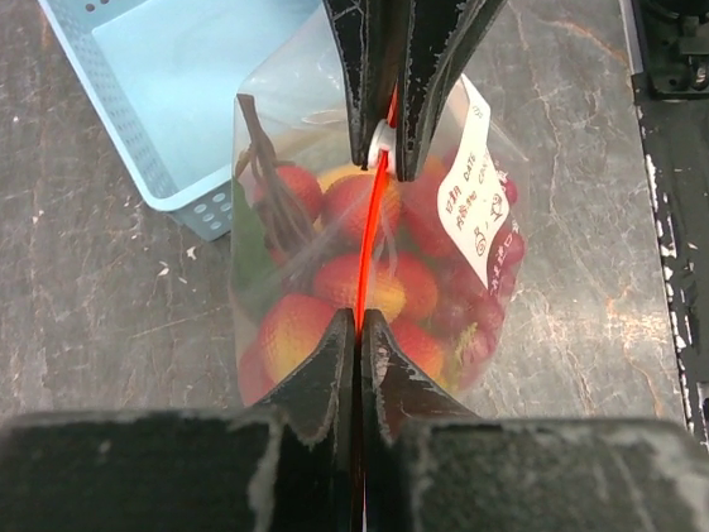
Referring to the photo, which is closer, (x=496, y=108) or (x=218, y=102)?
(x=496, y=108)

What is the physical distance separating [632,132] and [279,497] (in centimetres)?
42.9

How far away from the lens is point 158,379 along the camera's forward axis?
1.169ft

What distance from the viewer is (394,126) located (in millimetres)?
141

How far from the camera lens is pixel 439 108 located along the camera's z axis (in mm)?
134

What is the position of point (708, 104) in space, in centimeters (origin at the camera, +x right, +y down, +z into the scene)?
(28.1, -12.8, 37.8)

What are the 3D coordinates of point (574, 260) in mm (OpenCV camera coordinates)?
(159, -4, 352)

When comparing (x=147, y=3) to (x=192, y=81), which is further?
(x=147, y=3)

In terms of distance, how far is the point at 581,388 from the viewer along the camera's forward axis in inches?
12.74

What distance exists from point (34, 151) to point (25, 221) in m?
0.07

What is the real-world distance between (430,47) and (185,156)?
346 millimetres

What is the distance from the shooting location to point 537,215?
36.6 centimetres

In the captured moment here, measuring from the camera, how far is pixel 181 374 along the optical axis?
355 millimetres

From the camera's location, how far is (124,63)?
453 millimetres

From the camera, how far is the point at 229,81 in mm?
435

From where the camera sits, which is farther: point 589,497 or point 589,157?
point 589,157

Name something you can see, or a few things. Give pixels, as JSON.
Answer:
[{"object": "food", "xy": [334, 286]}, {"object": "zipper", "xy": [369, 226]}]

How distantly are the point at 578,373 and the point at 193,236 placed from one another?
29.8 cm
